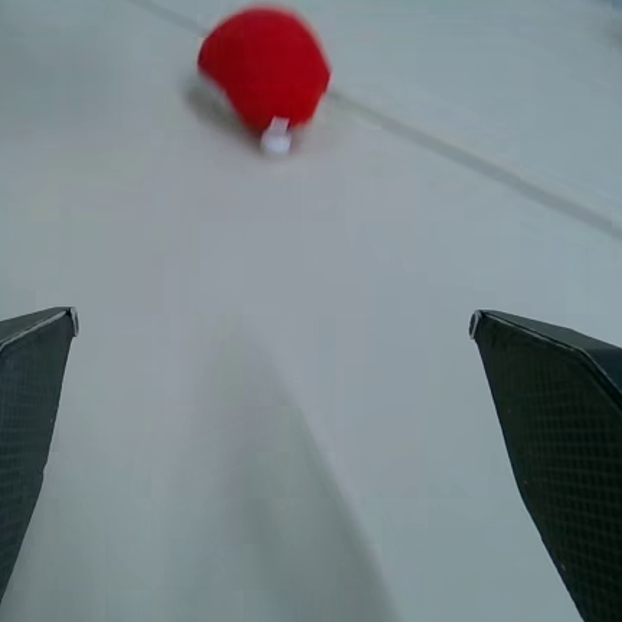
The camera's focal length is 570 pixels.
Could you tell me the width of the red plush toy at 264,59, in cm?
4.7 centimeters
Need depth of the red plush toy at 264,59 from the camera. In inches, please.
9.2 inches
